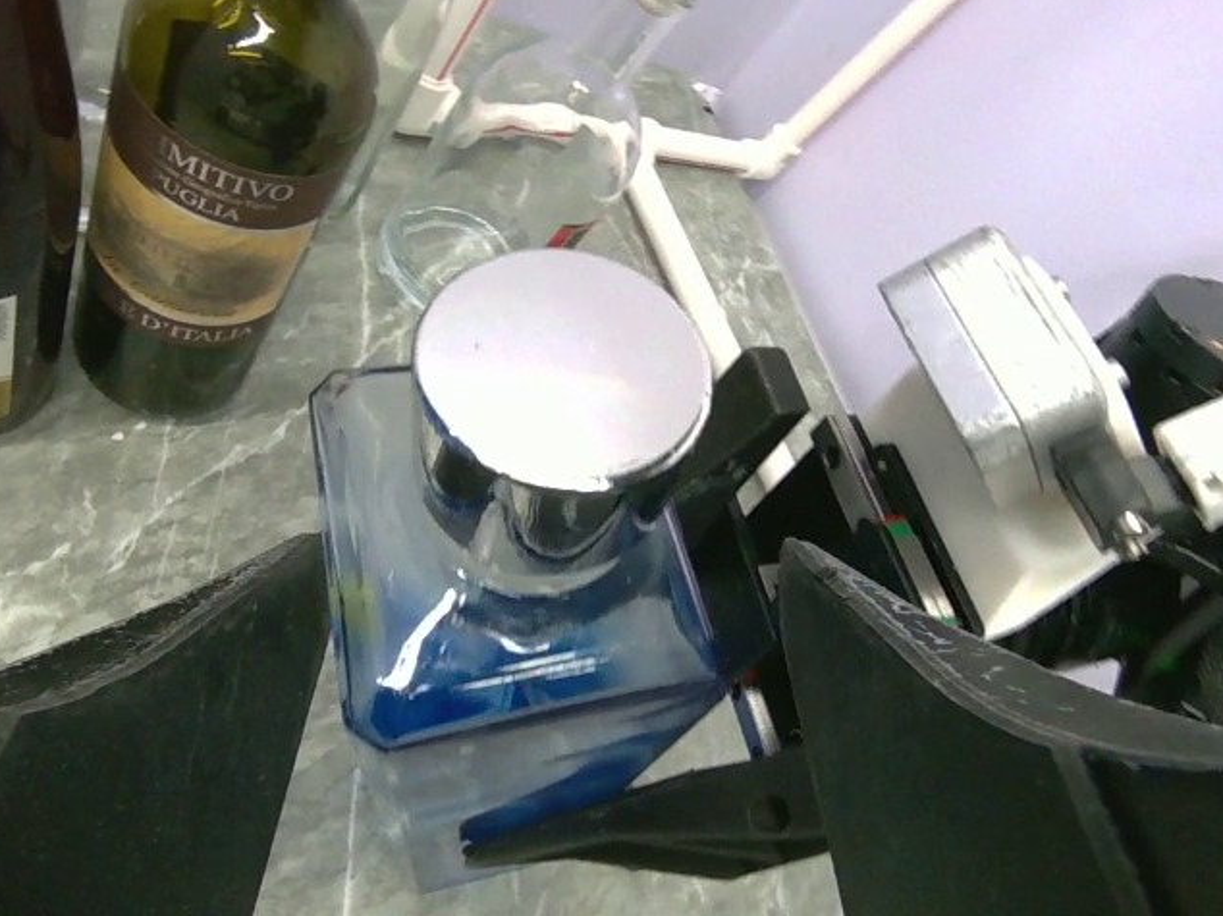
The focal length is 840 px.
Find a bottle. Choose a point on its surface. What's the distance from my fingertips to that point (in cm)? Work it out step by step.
Where the fingertips would meet: at (555, 556), depth: about 14.9 cm
Bottle: at (242, 85), depth: about 23.4 cm
Ahead = object depth - fingertip depth = 23.4 - 14.9 = 8.5 cm
Right of the fingertips: about -9.2 cm
Down from the fingertips: about -12.3 cm
Distance = sqrt(ahead^2 + right^2 + down^2) = sqrt(8.5^2 + (-9.2)^2 + (-12.3)^2) = 17.6 cm
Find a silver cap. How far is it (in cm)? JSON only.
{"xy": [560, 365], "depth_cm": 11.1}
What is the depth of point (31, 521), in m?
0.33
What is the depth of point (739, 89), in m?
0.81
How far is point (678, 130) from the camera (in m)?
0.68
